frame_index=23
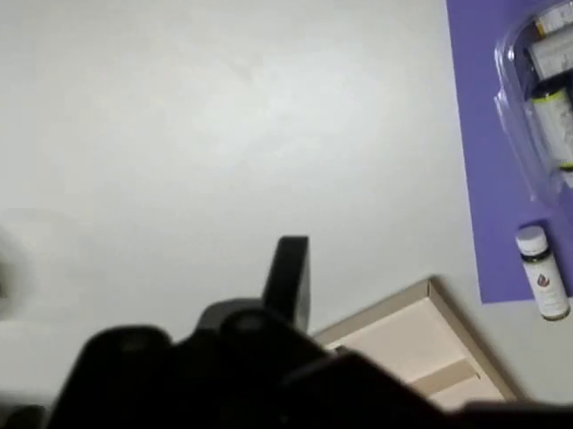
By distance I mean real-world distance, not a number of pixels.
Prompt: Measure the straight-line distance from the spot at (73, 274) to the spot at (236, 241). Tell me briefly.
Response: 156 mm

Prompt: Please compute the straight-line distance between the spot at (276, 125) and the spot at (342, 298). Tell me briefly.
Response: Roughly 163 mm.

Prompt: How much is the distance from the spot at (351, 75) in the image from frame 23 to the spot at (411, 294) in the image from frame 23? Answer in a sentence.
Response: It's about 187 mm.

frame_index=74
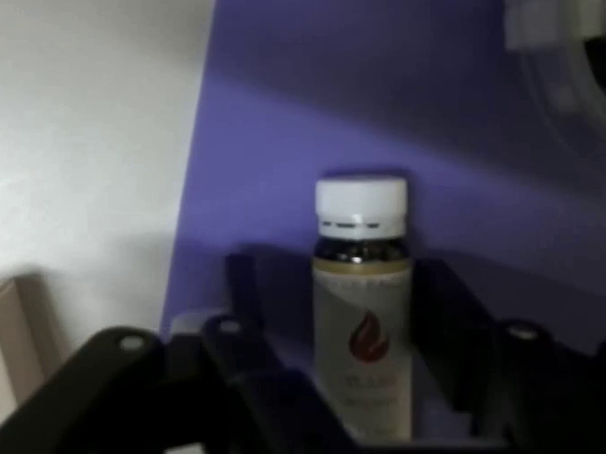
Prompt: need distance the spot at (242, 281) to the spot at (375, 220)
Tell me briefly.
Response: Around 35 mm, point to point.

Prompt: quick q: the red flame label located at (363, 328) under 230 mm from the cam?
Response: Yes.

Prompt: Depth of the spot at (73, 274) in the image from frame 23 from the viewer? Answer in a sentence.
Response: I'd estimate 602 mm.

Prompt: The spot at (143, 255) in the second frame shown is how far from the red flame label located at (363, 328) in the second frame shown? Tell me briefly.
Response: Best guess: 61 mm.

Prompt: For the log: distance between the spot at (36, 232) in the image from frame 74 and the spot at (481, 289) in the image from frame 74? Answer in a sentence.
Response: I'd say 122 mm.

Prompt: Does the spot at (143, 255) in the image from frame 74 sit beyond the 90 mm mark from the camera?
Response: Yes.

